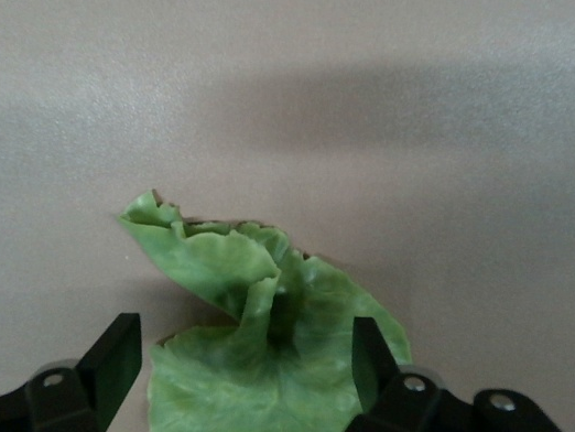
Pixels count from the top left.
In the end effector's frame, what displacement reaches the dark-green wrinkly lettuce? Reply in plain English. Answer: 0.7 cm right, 1.5 cm down and 0.2 cm forward in the gripper frame.
